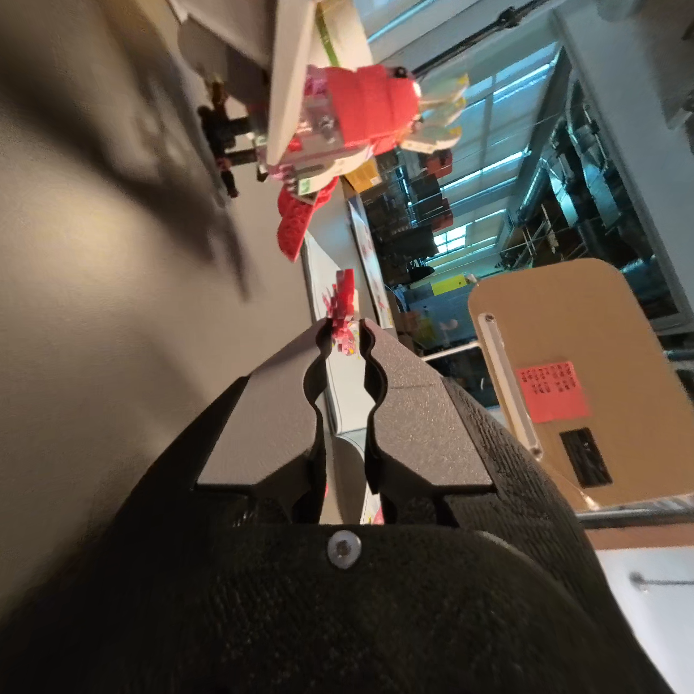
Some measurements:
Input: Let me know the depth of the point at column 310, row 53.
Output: 298mm or so.
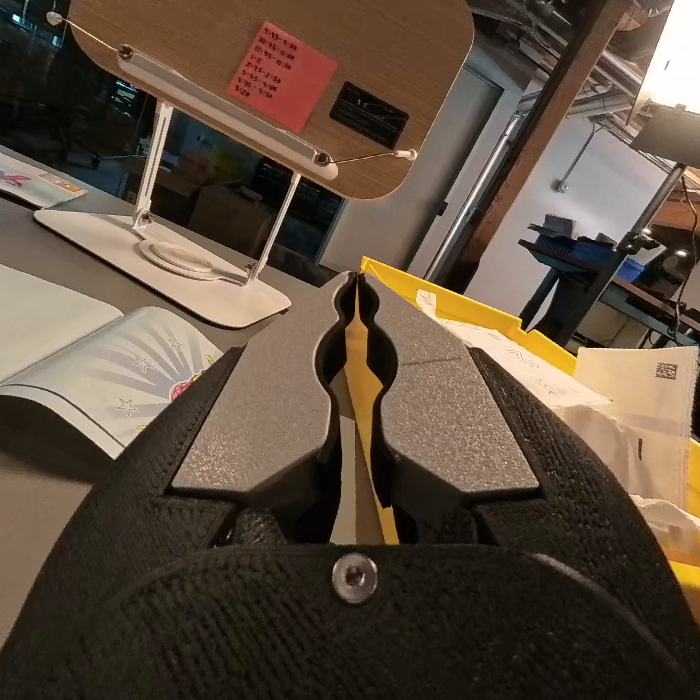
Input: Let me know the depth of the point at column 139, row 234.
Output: 424mm or so.
